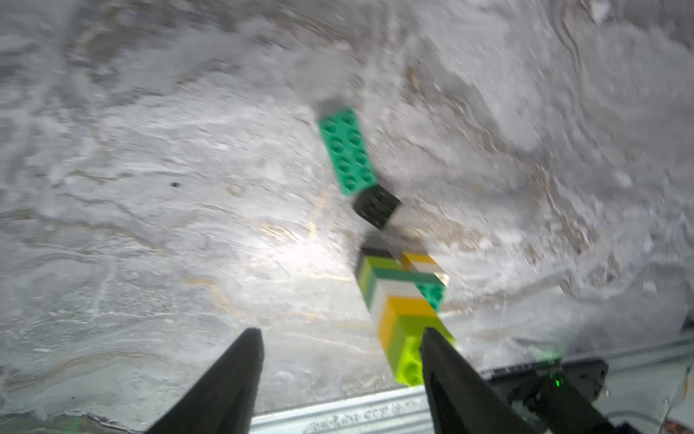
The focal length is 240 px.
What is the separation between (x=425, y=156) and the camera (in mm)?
235

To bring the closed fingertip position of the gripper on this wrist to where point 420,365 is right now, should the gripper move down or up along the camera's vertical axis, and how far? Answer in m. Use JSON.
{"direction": "down", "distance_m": 0.037}

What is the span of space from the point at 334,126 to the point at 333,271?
0.135 metres

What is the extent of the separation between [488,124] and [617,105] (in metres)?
0.152

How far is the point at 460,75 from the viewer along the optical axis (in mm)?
220

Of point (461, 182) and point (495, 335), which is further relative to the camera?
point (495, 335)

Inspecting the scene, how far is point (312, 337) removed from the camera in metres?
0.268

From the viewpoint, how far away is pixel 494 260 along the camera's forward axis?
0.282 meters

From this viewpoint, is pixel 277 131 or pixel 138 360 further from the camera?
pixel 138 360

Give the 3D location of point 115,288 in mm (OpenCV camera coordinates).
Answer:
(-204, 70, 218)

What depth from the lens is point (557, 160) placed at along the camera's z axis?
26.0cm

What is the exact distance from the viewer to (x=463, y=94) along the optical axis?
22.5 cm

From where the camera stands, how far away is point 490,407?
59mm

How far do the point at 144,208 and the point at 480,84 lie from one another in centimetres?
31.5

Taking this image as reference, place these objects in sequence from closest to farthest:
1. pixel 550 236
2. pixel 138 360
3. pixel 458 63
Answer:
1. pixel 458 63
2. pixel 138 360
3. pixel 550 236

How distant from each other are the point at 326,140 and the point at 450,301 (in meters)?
0.228

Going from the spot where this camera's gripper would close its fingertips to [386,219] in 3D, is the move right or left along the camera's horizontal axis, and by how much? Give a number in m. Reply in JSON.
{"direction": "right", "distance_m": 0.040}

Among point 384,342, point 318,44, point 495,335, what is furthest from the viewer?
point 495,335

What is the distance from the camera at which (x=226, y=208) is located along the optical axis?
21.6cm

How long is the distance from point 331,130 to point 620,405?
2.066 ft

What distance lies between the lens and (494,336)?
1.033 ft

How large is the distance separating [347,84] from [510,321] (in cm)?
33.5

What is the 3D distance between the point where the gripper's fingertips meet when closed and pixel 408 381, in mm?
79

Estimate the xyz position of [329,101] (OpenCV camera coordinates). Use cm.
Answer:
(-1.1, -8.4, 20.8)

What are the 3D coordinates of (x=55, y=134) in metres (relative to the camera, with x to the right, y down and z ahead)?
(-0.215, -0.050, 0.181)

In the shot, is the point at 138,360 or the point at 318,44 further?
the point at 138,360

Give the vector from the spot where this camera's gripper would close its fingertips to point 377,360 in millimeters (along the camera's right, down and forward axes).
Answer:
(43, 124, 198)
